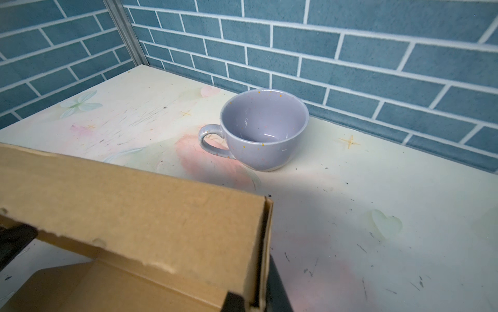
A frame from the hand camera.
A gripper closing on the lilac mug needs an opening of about 114mm.
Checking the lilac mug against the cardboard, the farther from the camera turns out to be the lilac mug.
